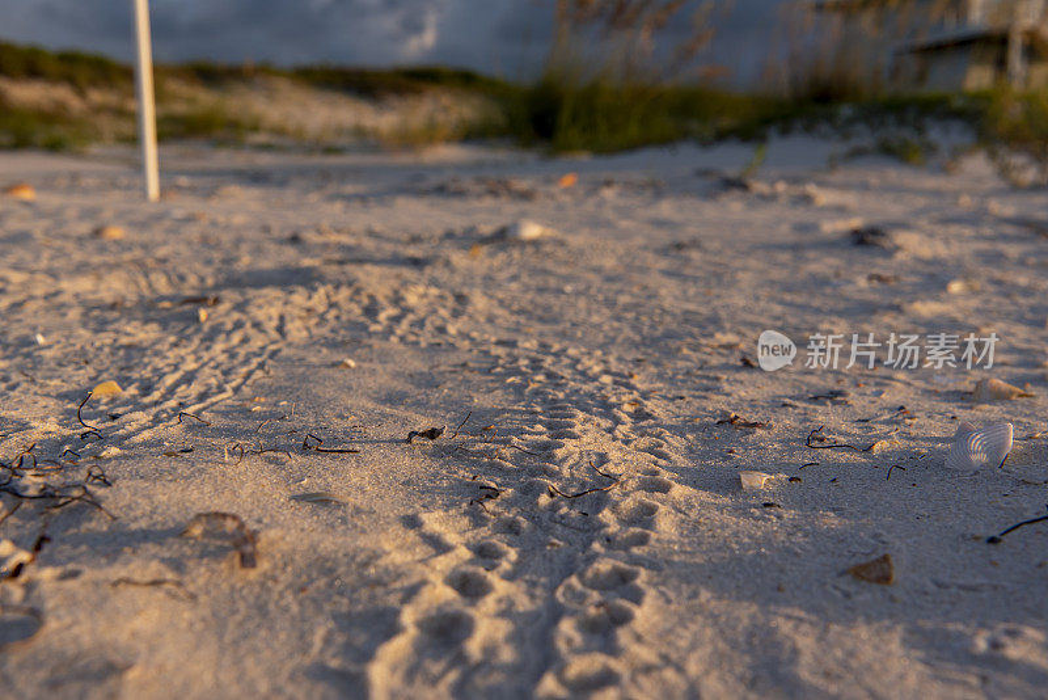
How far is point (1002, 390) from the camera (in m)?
0.811
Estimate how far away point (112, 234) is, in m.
1.414
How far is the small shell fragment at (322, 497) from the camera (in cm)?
60.5
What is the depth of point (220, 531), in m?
0.546
